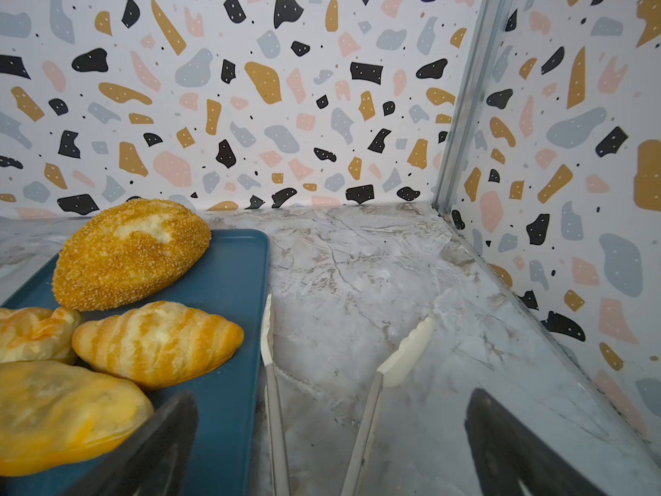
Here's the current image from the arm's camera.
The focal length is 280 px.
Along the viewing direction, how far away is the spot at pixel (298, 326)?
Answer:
29.9 cm
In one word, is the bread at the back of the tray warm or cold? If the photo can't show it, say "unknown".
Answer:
Unknown
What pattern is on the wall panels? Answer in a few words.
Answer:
Colorful terrazzo-style speckled shapes
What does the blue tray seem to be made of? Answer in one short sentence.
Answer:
It seems to be made of plastic.
